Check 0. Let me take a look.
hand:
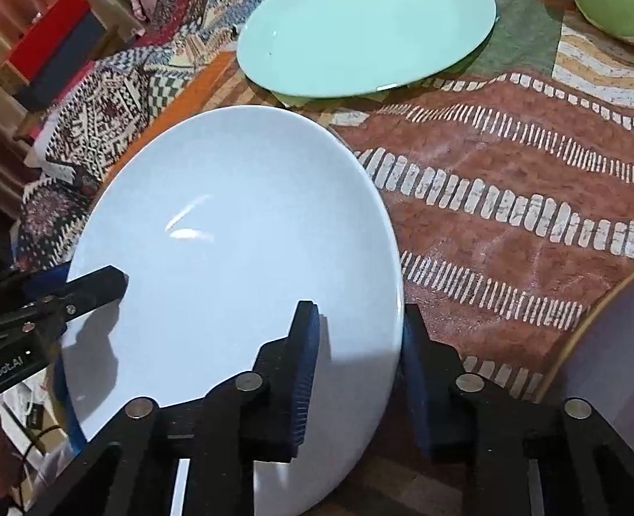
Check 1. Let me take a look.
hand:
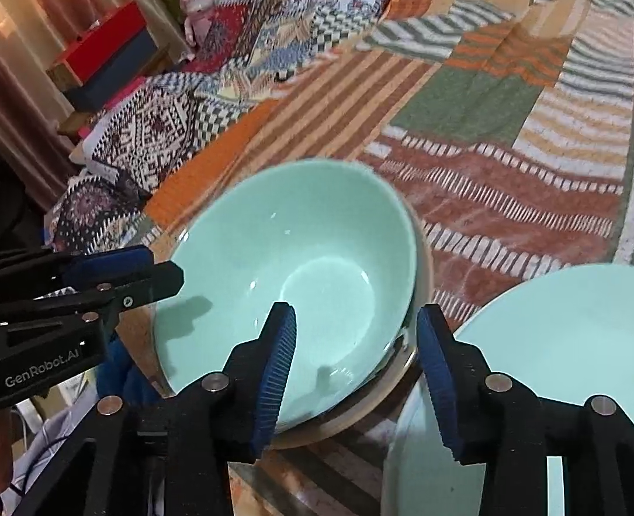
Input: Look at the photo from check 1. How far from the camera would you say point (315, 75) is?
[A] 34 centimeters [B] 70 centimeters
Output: [A]
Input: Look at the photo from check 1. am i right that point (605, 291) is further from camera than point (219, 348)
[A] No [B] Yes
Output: [A]
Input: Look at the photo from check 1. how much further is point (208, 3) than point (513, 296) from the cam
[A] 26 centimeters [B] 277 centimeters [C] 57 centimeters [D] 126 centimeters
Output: [C]
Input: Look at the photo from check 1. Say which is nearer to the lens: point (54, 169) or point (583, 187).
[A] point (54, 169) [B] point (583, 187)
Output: [B]
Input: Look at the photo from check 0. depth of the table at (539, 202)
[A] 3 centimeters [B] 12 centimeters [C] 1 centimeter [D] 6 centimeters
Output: [B]
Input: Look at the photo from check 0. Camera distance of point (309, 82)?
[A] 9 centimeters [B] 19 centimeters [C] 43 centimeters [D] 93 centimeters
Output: [B]
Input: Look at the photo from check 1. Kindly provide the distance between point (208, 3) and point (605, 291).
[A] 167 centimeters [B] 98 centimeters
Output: [B]
